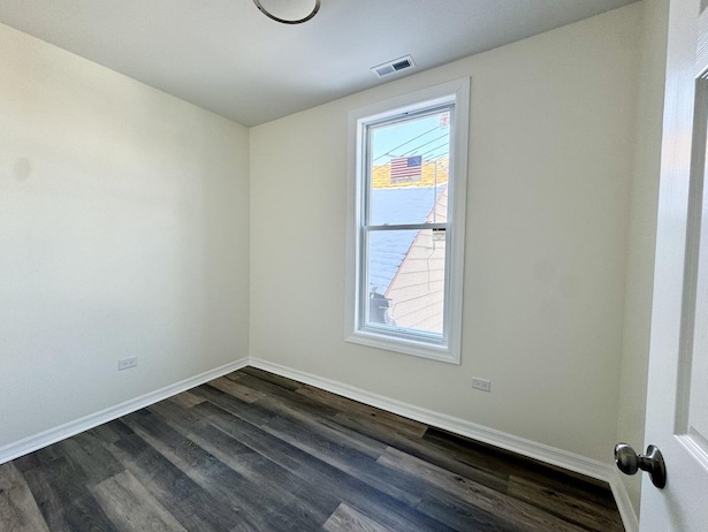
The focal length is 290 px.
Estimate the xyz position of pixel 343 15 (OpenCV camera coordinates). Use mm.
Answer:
(-62, -1463, 1696)

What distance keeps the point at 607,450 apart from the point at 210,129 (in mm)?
4003

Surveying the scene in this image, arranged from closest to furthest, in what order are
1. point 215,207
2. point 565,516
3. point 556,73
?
point 565,516 → point 556,73 → point 215,207

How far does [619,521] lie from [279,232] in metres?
3.14

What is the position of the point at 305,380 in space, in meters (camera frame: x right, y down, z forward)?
(-0.49, 1.16, 2.98)

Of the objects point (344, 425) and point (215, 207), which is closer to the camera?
point (344, 425)

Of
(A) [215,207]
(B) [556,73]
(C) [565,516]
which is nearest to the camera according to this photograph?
(C) [565,516]

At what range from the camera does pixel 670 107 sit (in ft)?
2.07

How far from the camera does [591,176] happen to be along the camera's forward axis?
5.71 ft

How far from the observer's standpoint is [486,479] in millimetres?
1752

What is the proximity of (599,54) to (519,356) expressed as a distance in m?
1.86

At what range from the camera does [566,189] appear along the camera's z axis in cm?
181

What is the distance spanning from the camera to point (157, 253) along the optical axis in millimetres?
2569

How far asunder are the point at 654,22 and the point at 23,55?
141 inches

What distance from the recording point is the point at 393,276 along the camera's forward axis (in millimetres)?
2613

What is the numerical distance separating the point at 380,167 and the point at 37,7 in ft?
7.75

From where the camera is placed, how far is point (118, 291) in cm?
232

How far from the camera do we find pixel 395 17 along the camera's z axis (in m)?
1.71

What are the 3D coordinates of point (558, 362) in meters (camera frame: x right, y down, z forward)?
(1.28, 0.60, 1.86)

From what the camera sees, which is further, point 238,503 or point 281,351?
point 281,351

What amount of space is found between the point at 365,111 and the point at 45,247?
2576mm

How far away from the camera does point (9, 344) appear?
184 centimetres

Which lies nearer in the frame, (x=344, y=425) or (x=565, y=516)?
(x=565, y=516)
